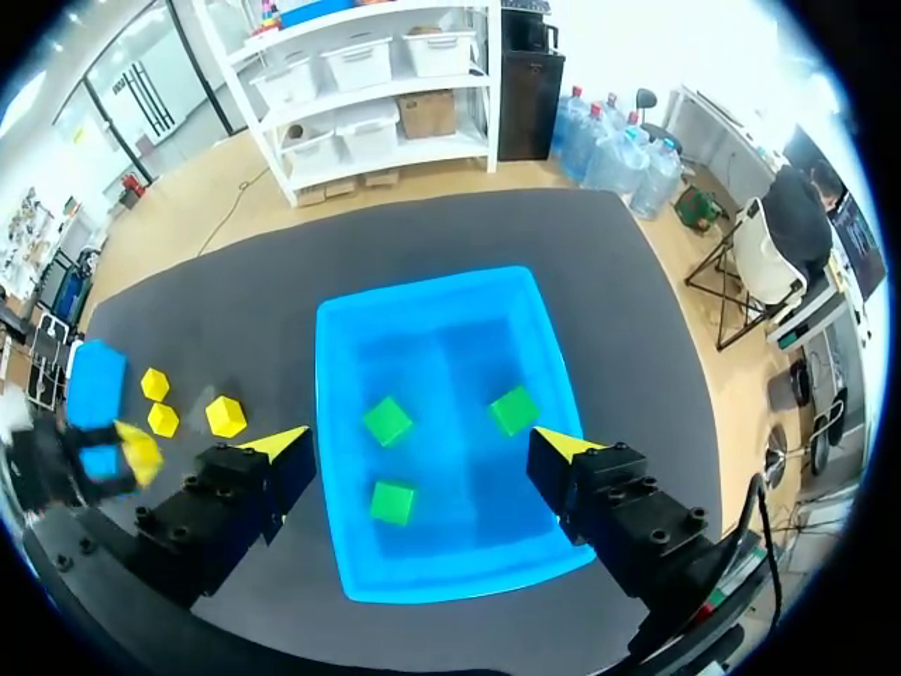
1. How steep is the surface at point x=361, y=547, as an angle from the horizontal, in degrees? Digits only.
88
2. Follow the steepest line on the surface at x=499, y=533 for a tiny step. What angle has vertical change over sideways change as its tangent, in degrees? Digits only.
2
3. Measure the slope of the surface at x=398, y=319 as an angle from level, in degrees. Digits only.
90
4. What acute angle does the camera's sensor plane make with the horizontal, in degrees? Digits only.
22
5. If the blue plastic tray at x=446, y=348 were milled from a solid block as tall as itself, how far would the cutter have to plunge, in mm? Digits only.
70
